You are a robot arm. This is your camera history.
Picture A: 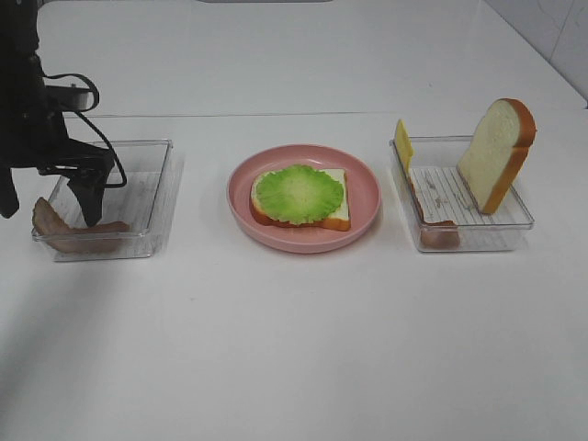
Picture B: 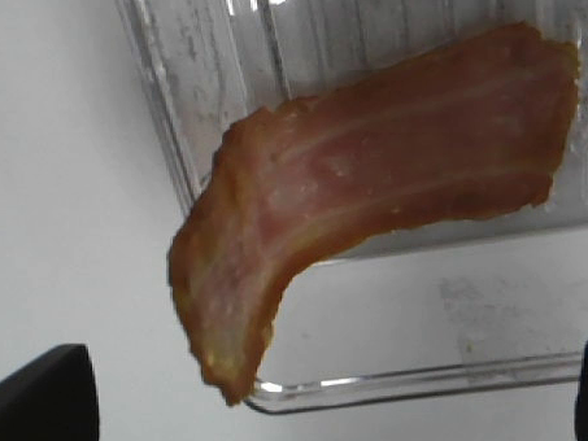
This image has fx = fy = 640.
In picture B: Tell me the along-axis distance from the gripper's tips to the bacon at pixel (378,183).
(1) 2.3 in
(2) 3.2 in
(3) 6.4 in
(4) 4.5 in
1

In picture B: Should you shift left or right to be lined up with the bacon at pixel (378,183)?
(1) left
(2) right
2

